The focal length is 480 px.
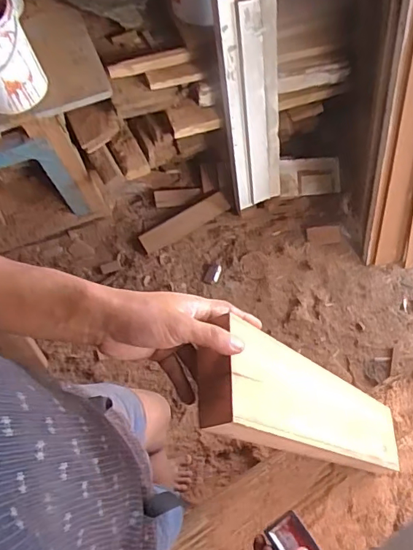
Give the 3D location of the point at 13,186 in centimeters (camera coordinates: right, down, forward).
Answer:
(-64.2, -28.6, 178.2)

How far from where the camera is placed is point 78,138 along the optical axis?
1.431 meters

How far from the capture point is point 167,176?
179.4 centimetres

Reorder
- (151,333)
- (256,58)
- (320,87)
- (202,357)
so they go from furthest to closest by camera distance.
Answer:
(320,87)
(256,58)
(202,357)
(151,333)

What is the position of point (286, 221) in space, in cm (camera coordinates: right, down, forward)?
(29.4, -18.2, 172.8)

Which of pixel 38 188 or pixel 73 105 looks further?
pixel 38 188

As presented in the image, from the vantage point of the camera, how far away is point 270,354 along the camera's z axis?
51.4cm

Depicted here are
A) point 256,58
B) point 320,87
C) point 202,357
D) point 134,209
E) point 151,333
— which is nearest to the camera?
point 151,333

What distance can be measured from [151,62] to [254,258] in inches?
25.46

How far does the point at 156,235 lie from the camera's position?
1.714 meters

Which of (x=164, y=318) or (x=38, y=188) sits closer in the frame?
(x=164, y=318)

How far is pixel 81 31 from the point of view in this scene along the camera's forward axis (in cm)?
153.7

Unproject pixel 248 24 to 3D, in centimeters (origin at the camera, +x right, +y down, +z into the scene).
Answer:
(11.1, -58.7, 123.2)

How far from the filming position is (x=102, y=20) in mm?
1467

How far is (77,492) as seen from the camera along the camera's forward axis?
15.37 inches

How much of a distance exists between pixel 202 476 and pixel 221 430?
104.1 cm

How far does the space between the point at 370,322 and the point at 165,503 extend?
46.73 inches

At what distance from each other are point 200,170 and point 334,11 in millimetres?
636

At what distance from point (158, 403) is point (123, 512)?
1.664 ft

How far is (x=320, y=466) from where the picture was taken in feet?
2.558

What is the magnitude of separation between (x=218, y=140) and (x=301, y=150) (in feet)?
1.046

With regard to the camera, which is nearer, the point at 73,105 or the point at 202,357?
the point at 202,357

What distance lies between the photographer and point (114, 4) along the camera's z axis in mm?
1452
